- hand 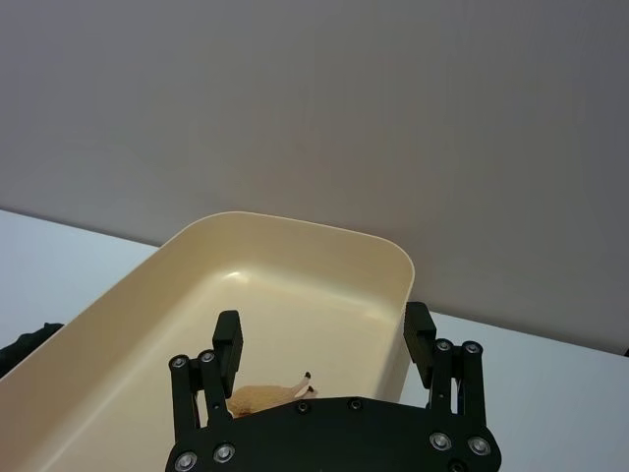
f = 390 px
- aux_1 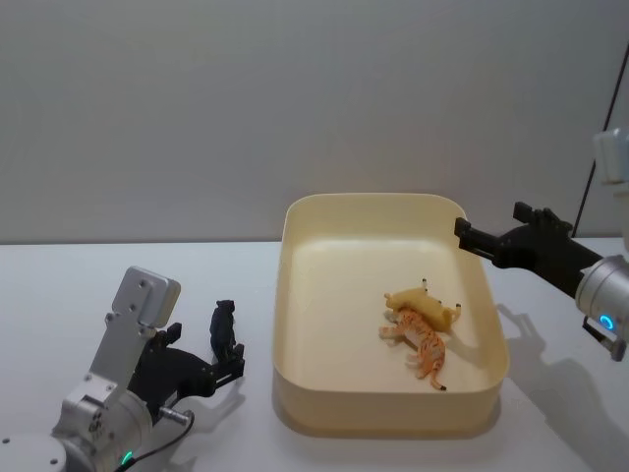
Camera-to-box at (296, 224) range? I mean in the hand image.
39.3 centimeters

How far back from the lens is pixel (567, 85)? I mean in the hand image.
23.0 centimeters

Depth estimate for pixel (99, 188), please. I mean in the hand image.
50.0 centimeters

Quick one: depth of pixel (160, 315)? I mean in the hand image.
38.9 centimeters

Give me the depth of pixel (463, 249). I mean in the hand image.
33.3 centimeters

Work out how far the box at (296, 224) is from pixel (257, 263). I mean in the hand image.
8.0 centimeters

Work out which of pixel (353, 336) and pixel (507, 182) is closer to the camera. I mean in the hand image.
pixel (507, 182)

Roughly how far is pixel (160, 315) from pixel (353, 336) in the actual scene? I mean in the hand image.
19.5 centimeters

